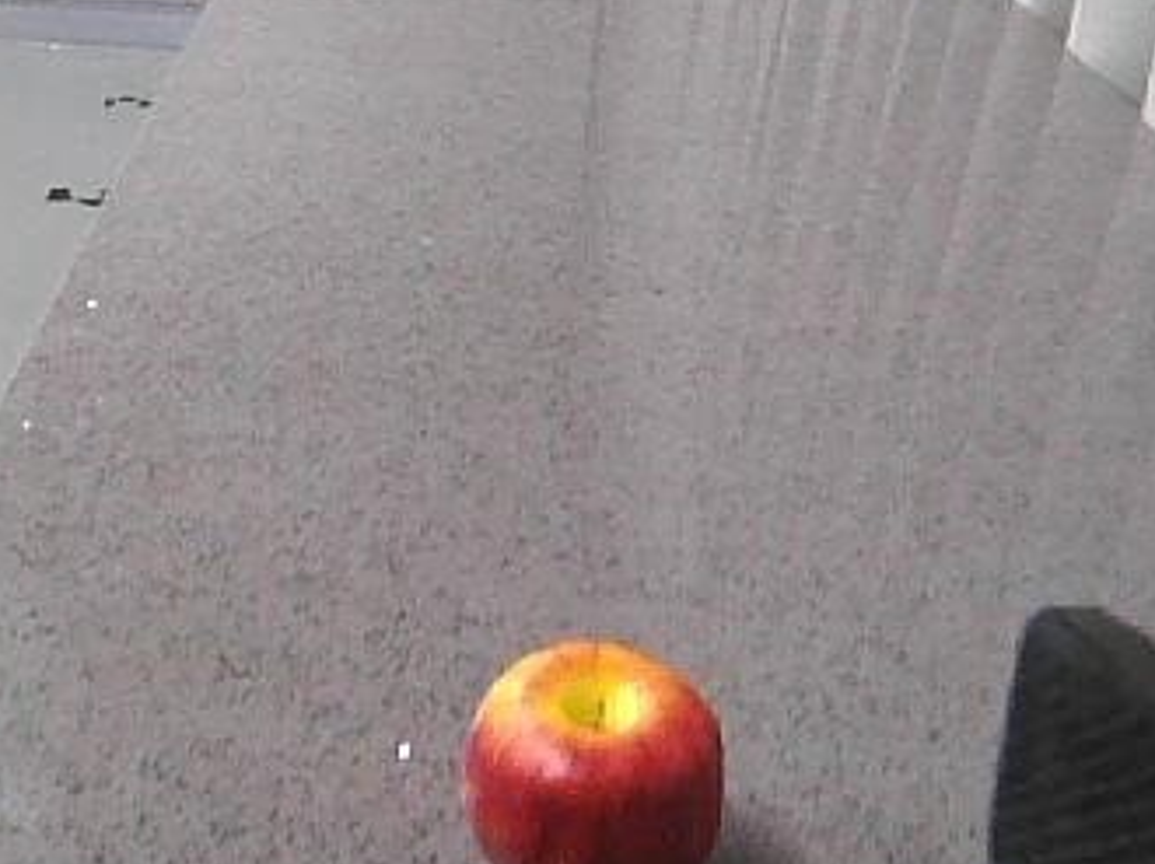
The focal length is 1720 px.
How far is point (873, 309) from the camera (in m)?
0.869
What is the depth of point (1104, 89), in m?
1.225
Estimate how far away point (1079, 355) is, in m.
0.833
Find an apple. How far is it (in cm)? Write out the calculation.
Pixel: (593, 778)
Edge pixels: (463, 787), (722, 787)
Apparent span = 722 − 463 = 259 px
Real span ≈ 7.1 cm
Distance = focal length × real span ÷ apparent span = 1720 × 7.1 ÷ 259 = 47.2 cm
